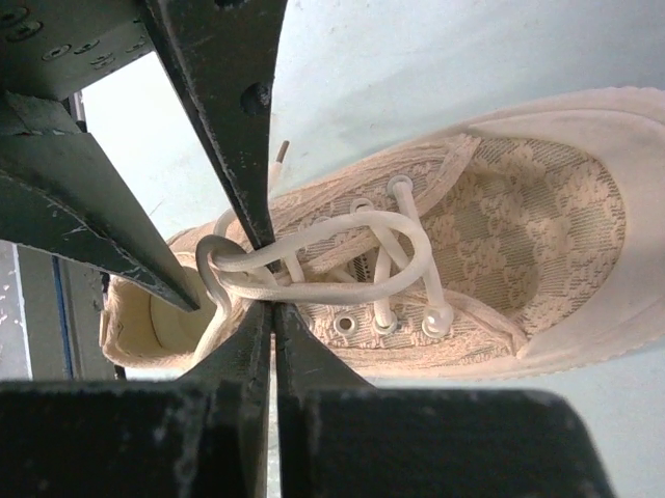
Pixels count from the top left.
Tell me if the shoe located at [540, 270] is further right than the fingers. Yes.
